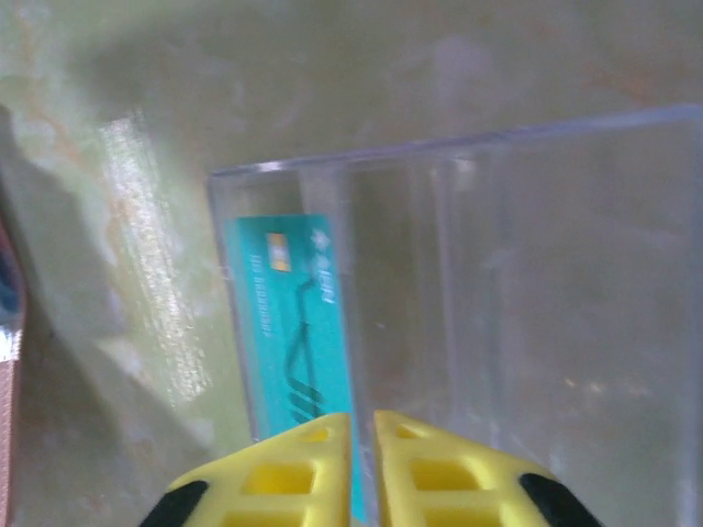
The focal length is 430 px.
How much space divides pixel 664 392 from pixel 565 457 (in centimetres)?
4.0

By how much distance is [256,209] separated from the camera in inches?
5.83

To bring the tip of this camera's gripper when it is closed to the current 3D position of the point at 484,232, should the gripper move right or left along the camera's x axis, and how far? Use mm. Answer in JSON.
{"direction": "right", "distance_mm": 41}

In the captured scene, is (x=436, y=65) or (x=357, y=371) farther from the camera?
(x=357, y=371)

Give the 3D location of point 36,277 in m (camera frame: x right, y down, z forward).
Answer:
(-0.123, 0.005, 0.164)

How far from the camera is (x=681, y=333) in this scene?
14.1cm

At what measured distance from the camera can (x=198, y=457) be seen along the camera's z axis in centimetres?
17.1

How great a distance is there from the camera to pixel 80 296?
16.3 centimetres

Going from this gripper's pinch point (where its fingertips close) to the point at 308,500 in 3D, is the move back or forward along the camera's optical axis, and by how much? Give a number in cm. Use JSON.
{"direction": "back", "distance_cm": 3.4}

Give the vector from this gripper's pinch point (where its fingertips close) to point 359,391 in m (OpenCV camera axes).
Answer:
(0.000, 0.010, 0.063)

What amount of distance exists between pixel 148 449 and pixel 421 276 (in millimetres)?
131

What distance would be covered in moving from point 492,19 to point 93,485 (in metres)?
0.234

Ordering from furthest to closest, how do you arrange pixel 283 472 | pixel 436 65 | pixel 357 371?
pixel 357 371, pixel 436 65, pixel 283 472

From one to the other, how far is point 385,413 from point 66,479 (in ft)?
0.561

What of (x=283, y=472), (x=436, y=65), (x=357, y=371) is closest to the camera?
(x=283, y=472)

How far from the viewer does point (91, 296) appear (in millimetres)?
163

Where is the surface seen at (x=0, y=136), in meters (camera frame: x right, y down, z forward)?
(-0.129, -0.046, 0.154)

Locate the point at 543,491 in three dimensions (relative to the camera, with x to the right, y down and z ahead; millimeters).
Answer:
(26, 31, 59)

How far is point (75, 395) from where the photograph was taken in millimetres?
172

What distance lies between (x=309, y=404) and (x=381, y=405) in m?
0.041

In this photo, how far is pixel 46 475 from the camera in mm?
182

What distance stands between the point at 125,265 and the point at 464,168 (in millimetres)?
126

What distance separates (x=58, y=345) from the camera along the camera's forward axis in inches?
6.63

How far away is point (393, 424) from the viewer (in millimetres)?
82

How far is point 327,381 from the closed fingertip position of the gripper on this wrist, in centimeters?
2.4

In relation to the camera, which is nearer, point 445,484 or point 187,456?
point 445,484
